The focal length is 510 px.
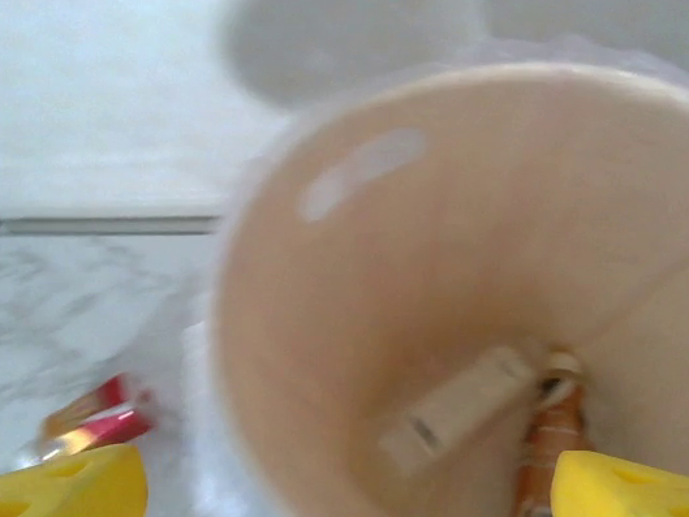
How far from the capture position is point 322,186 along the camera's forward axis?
0.971 feet

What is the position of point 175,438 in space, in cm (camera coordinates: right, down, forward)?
(-17.2, 18.3, 51.4)

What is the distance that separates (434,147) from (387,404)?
0.794 ft

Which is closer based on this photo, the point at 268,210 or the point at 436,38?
the point at 268,210

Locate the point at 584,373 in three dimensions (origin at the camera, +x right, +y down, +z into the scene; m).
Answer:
(0.210, 0.100, 0.442)

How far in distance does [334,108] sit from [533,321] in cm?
27.4

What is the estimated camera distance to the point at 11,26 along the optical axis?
0.480 metres

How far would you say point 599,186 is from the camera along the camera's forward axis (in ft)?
1.019

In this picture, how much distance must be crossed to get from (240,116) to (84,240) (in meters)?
0.330

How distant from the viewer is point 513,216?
36.2 centimetres

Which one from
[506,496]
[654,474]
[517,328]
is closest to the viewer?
[654,474]

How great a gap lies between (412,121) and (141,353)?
0.435 meters

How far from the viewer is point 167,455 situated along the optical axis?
50.5 cm

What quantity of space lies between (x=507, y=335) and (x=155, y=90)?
1.370ft

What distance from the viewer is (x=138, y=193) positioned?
2.213 feet

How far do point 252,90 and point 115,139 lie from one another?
198 millimetres

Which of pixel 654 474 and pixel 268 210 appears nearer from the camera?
pixel 654 474

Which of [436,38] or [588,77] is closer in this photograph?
[588,77]

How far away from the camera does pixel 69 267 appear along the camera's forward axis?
0.682 metres

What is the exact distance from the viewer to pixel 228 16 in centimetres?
43.6

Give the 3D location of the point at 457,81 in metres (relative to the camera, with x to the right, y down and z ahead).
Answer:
(0.062, -0.097, 0.284)

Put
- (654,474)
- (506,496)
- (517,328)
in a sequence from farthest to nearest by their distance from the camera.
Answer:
(517,328)
(506,496)
(654,474)

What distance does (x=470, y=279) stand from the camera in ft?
1.391
